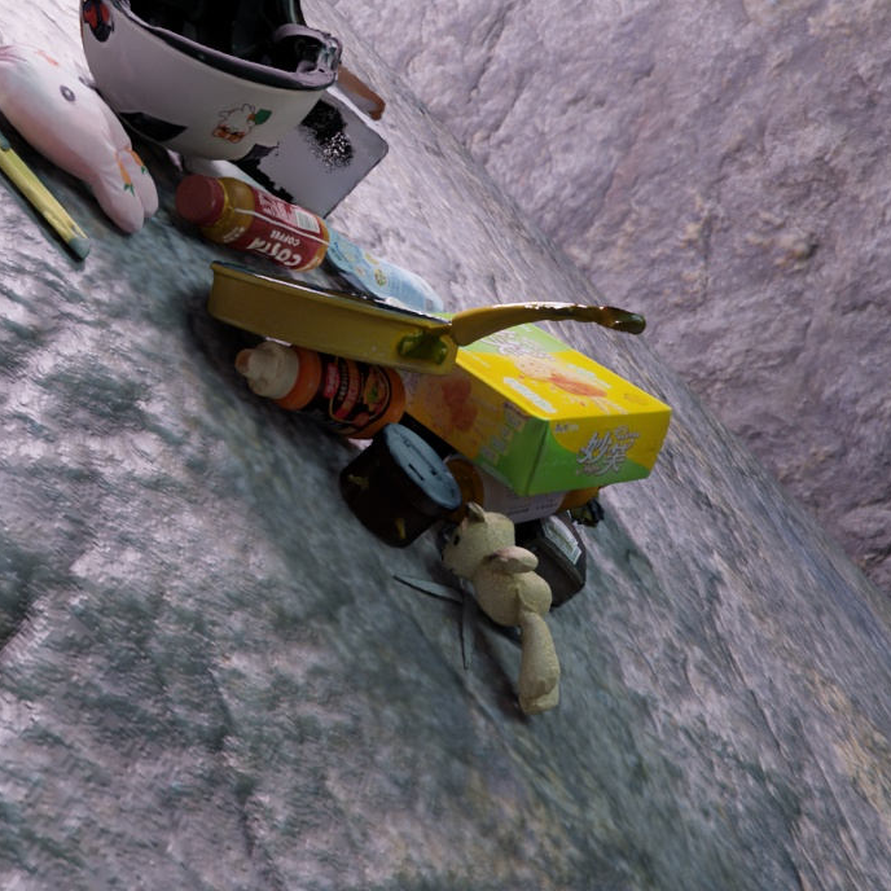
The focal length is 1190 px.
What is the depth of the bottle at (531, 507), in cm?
102.7
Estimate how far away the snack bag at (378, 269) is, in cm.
129.4
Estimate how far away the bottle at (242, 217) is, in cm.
104.3
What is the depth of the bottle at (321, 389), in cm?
88.8
